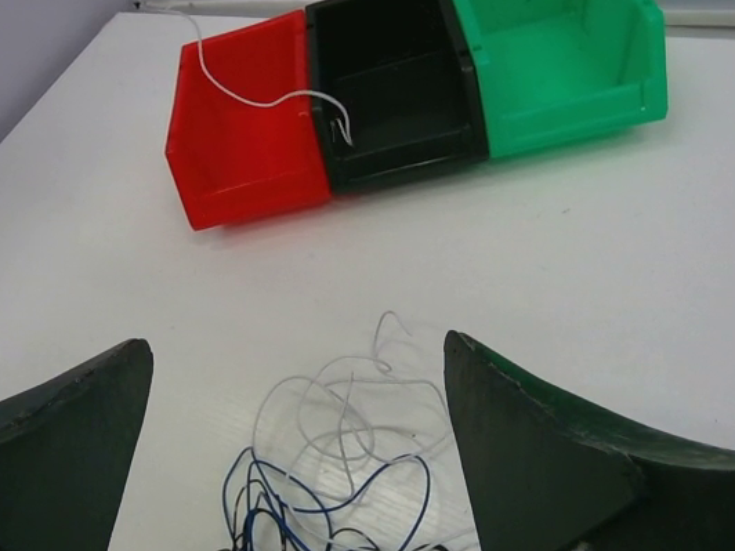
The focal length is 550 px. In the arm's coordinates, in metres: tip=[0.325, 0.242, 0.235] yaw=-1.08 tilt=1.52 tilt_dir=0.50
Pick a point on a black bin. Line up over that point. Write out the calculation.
Black bin: pixel (395, 83)
Where the gripper would land: (419, 523)
Offset right in the picture ≈ 0.029 m, ignoring height (the point only appears left of the landing spot because of the viewpoint)
Offset up in the picture ≈ 0.376 m
Picture right, in the arm's axes = (cos(yaw), sin(yaw)) = (cos(-1.08), sin(-1.08)) = (0.471, -0.882)
Picture up, in the arm's axes = (-sin(yaw), cos(yaw)) = (0.882, 0.471)
Move = offset right × picture right + offset up × picture up = 0.029 × (0.471, -0.882) + 0.376 × (0.882, 0.471) = (0.345, 0.152) m
Goal = tip + move = (0.325, 0.242) + (0.345, 0.152) = (0.670, 0.394) m
Length of the move = √(0.345² + 0.152²) = 0.377 m
Lined up already (within 0.02 m)? 0.377 ≥ 0.02, so no
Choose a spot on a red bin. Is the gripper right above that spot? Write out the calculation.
Red bin: pixel (242, 152)
Where the gripper would land: (419, 523)
Offset right in the picture ≈ -0.123 m
Offset up in the picture ≈ 0.332 m
Picture right, in the arm's axes = (cos(yaw), sin(yaw)) = (cos(-1.08), sin(-1.08)) = (0.471, -0.882)
Picture up, in the arm's axes = (-sin(yaw), cos(yaw)) = (0.882, 0.471)
Move = offset right × picture right + offset up × picture up = -0.123 × (0.471, -0.882) + 0.332 × (0.882, 0.471) = (0.235, 0.265) m
Goal = tip + move = (0.325, 0.242) + (0.235, 0.265) = (0.560, 0.507) m
Length of the move = √(0.235² + 0.265²) = 0.354 m
Lined up (within 0.02 m)? 0.354 ≥ 0.02, so no
